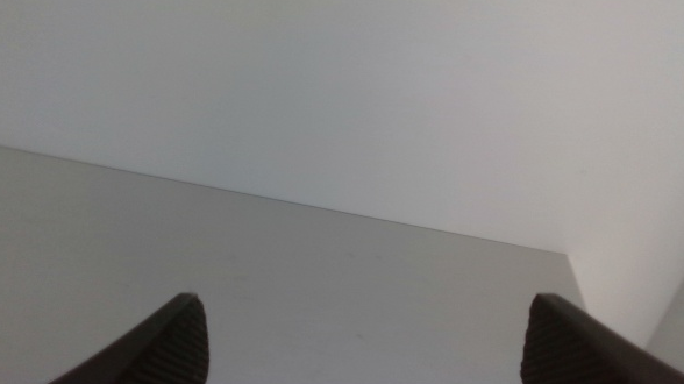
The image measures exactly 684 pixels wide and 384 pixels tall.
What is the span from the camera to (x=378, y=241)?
62.5cm

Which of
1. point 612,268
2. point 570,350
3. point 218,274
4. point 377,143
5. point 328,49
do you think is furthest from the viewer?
point 612,268

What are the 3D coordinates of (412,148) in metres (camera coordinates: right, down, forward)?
(0.084, -0.052, 0.626)

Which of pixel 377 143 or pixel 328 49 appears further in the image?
pixel 377 143

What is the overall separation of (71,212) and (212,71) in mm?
223

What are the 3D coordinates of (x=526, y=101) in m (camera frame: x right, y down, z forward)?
(0.203, -0.099, 0.581)

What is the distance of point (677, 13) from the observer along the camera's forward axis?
517mm

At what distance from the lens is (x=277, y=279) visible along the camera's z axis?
0.537 metres

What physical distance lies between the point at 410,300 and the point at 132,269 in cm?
27.9

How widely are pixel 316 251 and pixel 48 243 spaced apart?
10.86 inches

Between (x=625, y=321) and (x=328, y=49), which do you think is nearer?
(x=328, y=49)

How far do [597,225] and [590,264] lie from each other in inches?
2.34

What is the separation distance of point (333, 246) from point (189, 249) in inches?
6.25

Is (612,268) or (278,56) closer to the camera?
(278,56)

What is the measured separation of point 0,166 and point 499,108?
1.985 feet

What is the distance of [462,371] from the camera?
46.2 cm

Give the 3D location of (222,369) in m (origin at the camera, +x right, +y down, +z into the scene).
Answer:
(-0.096, 0.143, 0.428)

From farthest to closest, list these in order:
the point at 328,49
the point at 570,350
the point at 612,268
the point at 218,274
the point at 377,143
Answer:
the point at 612,268
the point at 377,143
the point at 328,49
the point at 218,274
the point at 570,350

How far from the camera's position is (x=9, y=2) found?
610mm

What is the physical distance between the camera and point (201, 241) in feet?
1.893

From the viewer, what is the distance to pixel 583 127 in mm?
587

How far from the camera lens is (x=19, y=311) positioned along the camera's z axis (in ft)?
1.490

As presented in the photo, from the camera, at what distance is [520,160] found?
61.5cm
